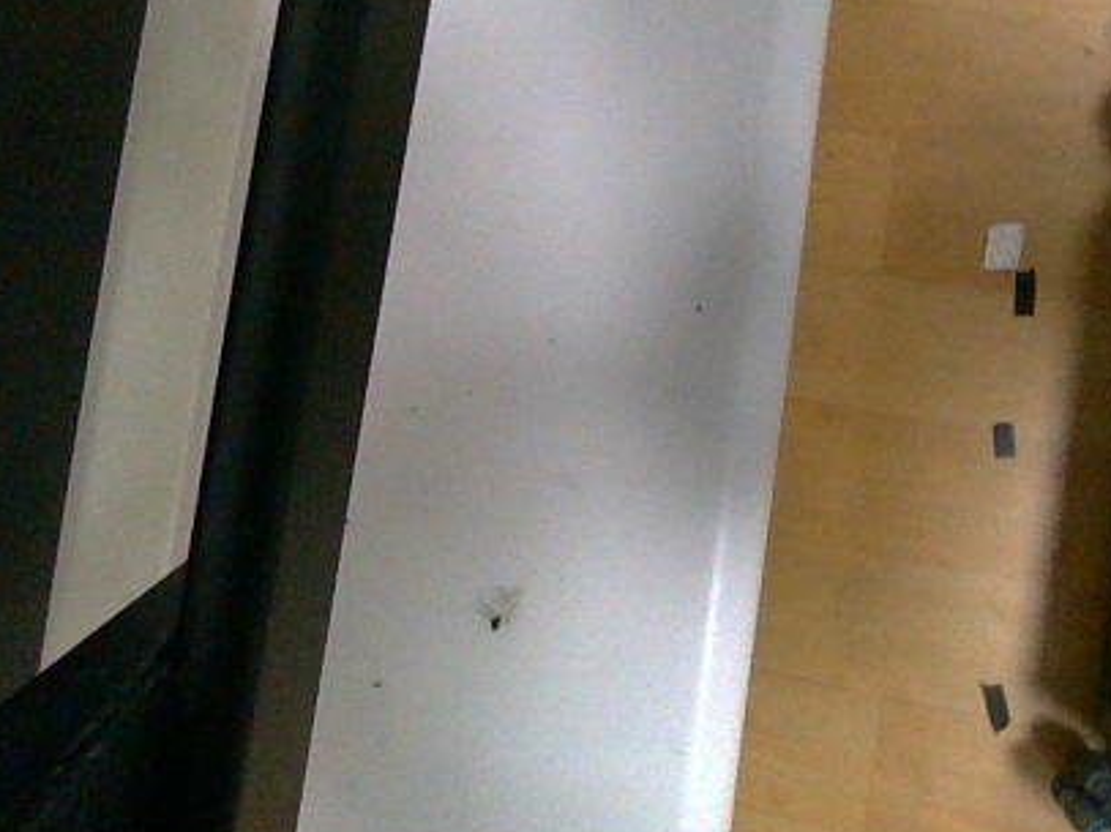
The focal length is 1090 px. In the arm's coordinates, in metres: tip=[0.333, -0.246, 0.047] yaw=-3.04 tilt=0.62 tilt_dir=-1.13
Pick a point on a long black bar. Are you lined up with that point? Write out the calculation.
Long black bar: at (318, 325)
Spot straight below the gripper: (775, 448)
Error right in the picture ~ -0.024 m
Error up in the picture ~ 0.019 m
Picture right, in the arm's axes = (cos(yaw), sin(yaw)) = (cos(-3.04), sin(-3.04)) = (-0.995, -0.101)
Picture up, in the arm's axes = (-sin(yaw), cos(yaw)) = (0.101, -0.995)
Move = error right * picture right + error up * picture up = -0.024 * (-0.995, -0.101) + 0.019 * (0.101, -0.995) = (0.026, -0.016) m
New position = tip + move = (0.333, -0.246) + (0.026, -0.016) = (0.359, -0.262) m
Length of the move = sqrt(0.026**2 + (-0.016)**2) = 0.031 m
Lined up (within 0.02 m)? 0.031 >= 0.02, so no
